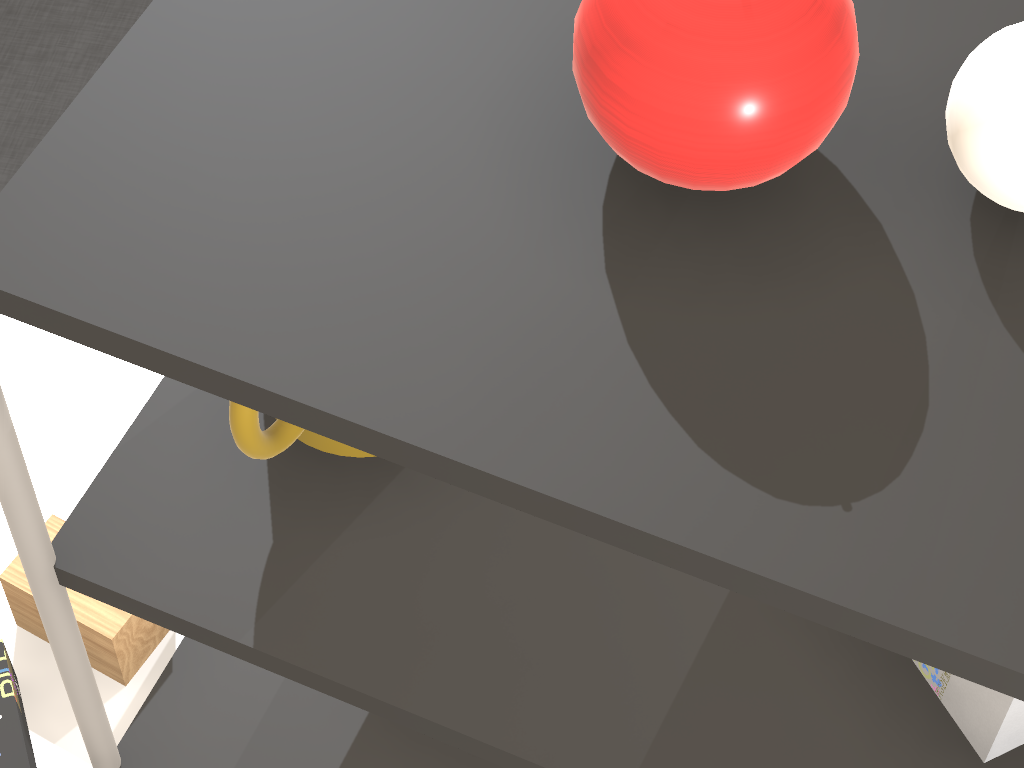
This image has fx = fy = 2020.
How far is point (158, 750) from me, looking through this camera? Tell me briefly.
852 mm.
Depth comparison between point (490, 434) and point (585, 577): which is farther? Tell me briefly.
The more distant is point (585, 577).
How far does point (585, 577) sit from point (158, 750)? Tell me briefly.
It comes to 238 mm.
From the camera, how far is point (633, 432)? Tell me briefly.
Approximately 554 mm.
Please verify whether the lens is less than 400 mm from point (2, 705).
nope
